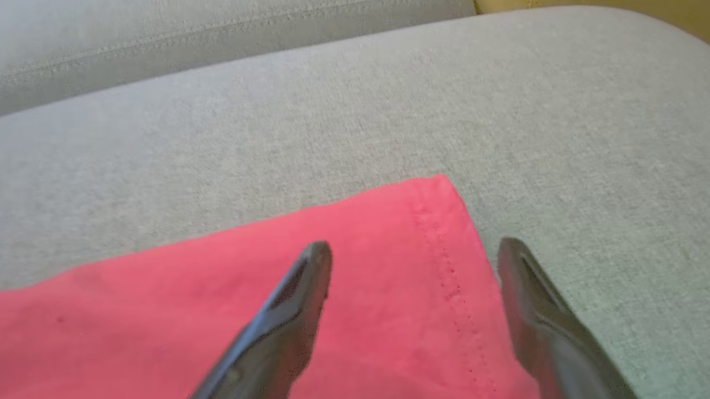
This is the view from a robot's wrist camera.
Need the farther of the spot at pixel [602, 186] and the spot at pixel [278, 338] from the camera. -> spot at pixel [602, 186]
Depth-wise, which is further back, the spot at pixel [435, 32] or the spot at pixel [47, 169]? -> spot at pixel [435, 32]
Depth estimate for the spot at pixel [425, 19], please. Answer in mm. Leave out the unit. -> 436
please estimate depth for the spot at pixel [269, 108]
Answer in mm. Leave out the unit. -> 244
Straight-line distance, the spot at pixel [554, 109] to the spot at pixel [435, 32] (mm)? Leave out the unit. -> 125
